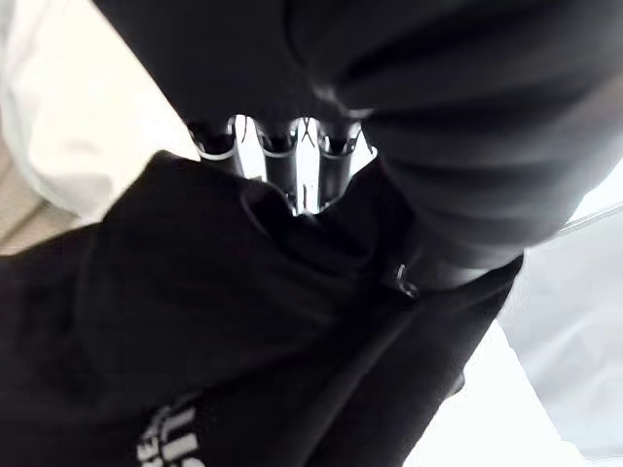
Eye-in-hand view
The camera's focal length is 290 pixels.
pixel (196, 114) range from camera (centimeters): 8
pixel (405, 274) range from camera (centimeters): 9
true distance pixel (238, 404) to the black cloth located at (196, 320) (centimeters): 3
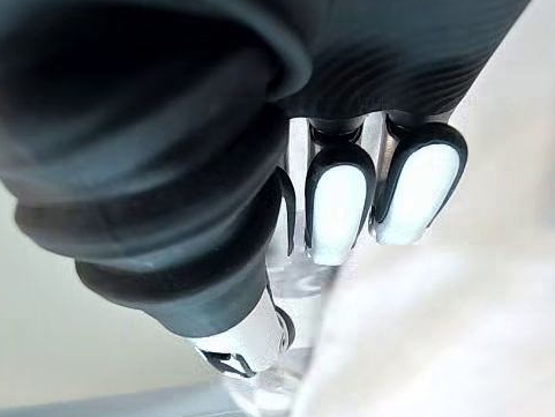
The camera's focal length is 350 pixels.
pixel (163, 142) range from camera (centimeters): 5
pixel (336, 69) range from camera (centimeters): 7
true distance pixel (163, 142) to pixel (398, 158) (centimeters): 6
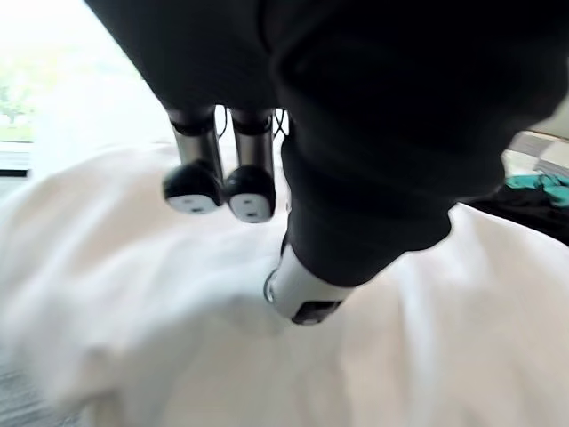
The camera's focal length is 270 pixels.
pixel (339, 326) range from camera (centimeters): 12
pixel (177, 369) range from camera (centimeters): 10
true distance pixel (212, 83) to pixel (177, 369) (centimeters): 10
